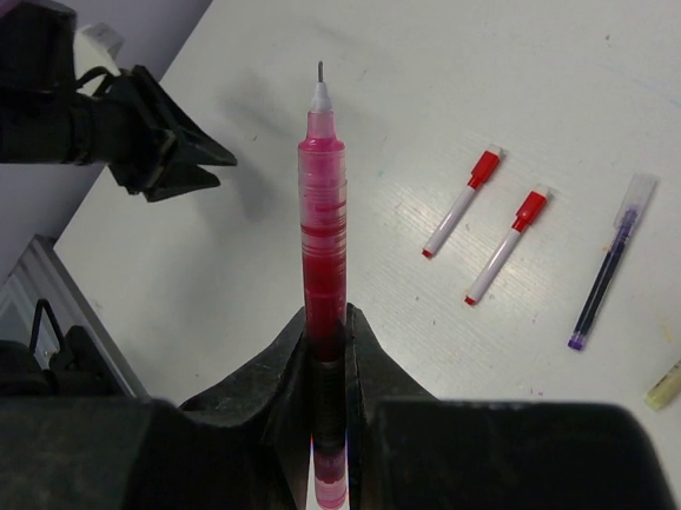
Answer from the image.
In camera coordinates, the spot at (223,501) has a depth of 4.7 centimetres.
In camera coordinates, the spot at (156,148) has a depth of 40.6 centimetres.
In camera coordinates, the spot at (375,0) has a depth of 50.7 centimetres.
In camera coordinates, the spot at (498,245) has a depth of 38.3 centimetres.
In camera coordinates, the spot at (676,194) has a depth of 33.2 centimetres.
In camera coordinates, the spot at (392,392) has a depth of 7.9 centimetres.
